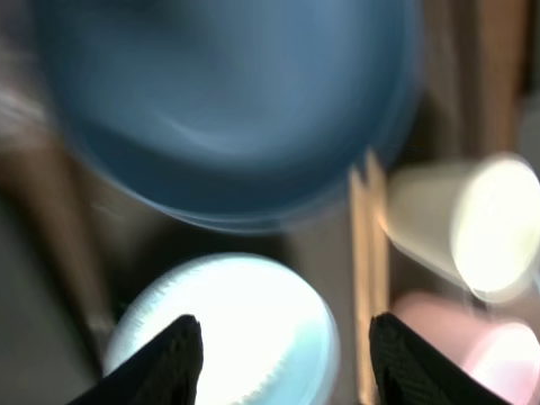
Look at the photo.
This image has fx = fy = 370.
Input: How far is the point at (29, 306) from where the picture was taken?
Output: 0.203 metres.
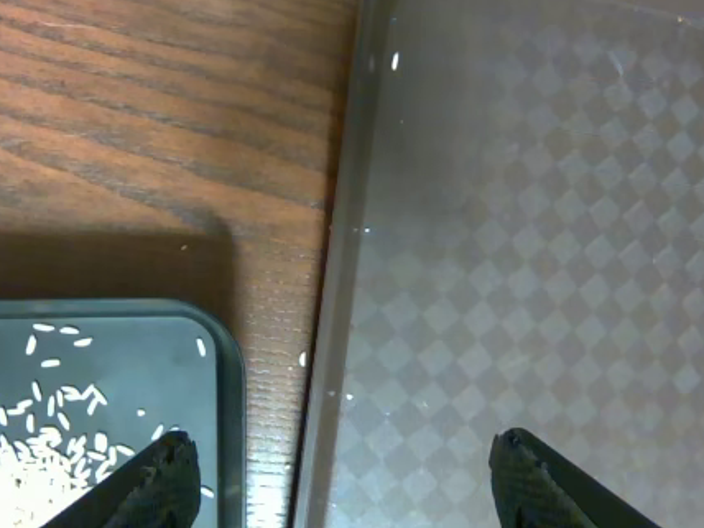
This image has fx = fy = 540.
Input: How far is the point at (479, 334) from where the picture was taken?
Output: 0.227 metres.
